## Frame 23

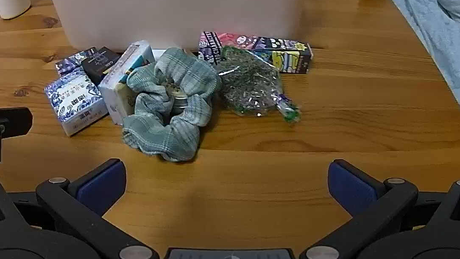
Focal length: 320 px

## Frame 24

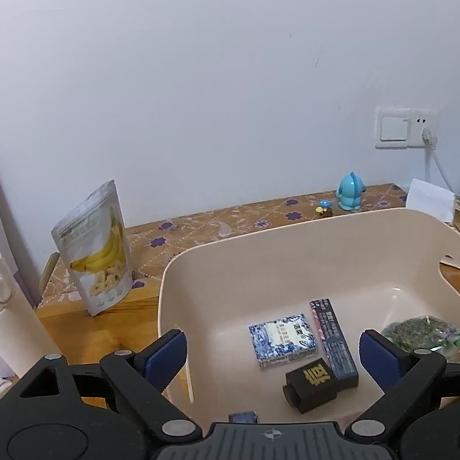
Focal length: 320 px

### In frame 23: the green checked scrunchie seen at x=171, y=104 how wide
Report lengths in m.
0.063 metres

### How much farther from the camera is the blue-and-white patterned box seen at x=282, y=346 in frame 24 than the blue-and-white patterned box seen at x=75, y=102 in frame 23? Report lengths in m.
0.056 metres

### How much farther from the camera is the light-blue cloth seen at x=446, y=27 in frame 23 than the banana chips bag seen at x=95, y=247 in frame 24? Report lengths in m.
0.104 metres

